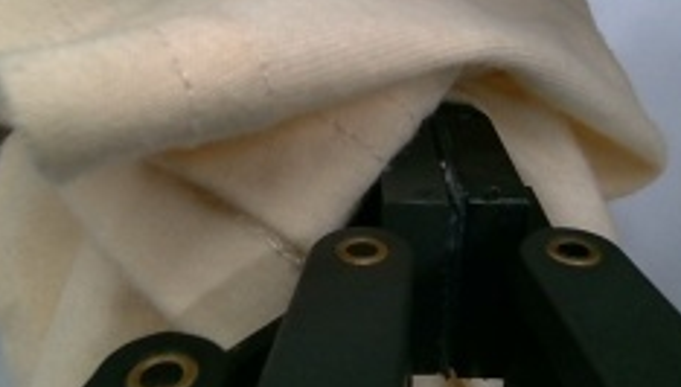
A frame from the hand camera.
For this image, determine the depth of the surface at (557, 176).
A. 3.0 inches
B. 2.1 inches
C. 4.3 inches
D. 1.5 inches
C
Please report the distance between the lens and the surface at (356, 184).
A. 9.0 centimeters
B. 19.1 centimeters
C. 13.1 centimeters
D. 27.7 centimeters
A
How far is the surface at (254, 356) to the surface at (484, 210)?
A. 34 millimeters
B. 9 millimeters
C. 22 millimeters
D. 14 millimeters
A
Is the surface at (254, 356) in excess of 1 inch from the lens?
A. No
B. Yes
B
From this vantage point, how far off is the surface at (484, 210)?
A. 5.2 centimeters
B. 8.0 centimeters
B
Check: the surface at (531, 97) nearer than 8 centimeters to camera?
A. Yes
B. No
B
